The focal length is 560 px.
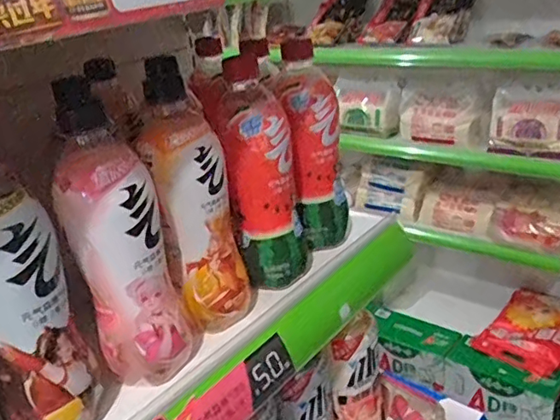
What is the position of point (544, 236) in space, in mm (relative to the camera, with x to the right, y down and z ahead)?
(789, 78, 1675)

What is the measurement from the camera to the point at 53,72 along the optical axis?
53.1 cm

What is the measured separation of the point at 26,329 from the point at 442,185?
171.7 cm

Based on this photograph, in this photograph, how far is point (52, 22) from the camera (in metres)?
0.259

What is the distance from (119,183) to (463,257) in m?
1.992

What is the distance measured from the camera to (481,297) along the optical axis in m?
2.241

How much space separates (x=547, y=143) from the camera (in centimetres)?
154.8

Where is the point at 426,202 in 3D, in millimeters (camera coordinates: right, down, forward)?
(515, -26, 1971)

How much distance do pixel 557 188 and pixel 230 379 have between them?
148.4cm

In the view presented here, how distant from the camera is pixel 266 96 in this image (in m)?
0.476

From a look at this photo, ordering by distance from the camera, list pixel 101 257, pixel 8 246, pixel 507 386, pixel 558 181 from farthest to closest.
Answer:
pixel 507 386, pixel 558 181, pixel 101 257, pixel 8 246

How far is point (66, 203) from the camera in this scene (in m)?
0.365

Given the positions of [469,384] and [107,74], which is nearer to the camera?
[107,74]

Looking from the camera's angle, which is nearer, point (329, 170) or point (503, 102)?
point (329, 170)

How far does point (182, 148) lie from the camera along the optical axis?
16.19 inches

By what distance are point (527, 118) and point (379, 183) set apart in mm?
629

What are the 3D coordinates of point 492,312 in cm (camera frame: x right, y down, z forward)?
(85.6, 41.0, 225.4)

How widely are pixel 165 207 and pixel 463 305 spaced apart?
2123 mm

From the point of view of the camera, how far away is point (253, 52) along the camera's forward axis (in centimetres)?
58.7

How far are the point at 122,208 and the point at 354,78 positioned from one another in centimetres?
171.1

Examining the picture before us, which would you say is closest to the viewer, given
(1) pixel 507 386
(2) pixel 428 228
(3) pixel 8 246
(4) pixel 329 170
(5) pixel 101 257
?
(3) pixel 8 246

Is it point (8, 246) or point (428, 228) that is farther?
point (428, 228)

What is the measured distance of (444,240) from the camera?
1.950 m
